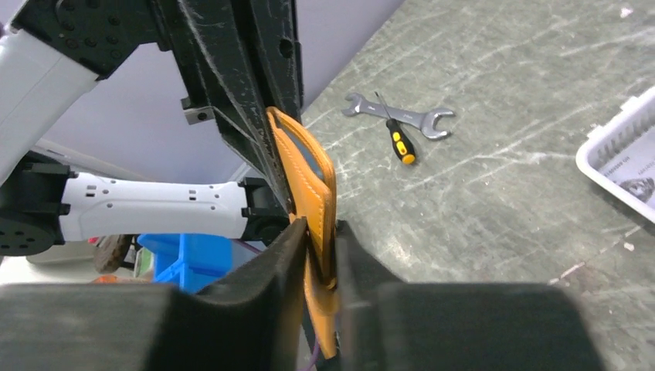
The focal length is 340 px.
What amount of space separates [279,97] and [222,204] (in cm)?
28.7

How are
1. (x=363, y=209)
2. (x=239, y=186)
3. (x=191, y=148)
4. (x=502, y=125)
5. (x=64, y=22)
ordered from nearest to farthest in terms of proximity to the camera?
(x=64, y=22) → (x=502, y=125) → (x=239, y=186) → (x=363, y=209) → (x=191, y=148)

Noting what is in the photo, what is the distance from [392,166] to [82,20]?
1.284 ft

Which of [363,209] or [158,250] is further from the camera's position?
[158,250]

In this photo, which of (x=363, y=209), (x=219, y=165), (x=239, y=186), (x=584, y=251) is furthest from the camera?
(x=219, y=165)

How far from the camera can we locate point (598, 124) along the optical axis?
0.347m

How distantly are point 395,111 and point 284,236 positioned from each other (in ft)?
1.454

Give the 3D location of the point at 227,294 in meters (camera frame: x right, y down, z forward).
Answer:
(-0.022, 0.023, 0.070)

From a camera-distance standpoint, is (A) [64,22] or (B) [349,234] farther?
(A) [64,22]

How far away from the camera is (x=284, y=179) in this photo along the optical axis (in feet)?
0.557

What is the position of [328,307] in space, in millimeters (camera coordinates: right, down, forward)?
(-2, 48, 130)

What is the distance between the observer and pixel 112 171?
0.659 metres

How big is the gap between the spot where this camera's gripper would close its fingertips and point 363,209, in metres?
0.367

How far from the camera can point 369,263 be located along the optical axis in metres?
0.093

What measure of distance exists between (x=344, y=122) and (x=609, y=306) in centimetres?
44.1

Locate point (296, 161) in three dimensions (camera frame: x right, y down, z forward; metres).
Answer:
(-0.016, -0.009, 0.143)

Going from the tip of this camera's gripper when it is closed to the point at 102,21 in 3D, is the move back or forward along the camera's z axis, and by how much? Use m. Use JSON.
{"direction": "forward", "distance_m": 0.060}

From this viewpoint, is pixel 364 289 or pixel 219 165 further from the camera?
pixel 219 165

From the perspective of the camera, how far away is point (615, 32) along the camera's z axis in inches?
14.35

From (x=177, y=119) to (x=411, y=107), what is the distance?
0.448 m

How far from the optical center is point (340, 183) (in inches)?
22.14

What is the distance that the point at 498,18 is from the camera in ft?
1.534

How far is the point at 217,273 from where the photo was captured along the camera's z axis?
2.095 feet

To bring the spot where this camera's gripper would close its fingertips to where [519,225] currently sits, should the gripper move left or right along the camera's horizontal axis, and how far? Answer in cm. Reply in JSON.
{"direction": "right", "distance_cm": 20.9}

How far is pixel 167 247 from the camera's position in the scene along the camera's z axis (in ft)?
2.461

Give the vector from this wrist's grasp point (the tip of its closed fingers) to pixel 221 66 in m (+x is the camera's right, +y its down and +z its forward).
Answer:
(-0.048, -0.075, 0.011)
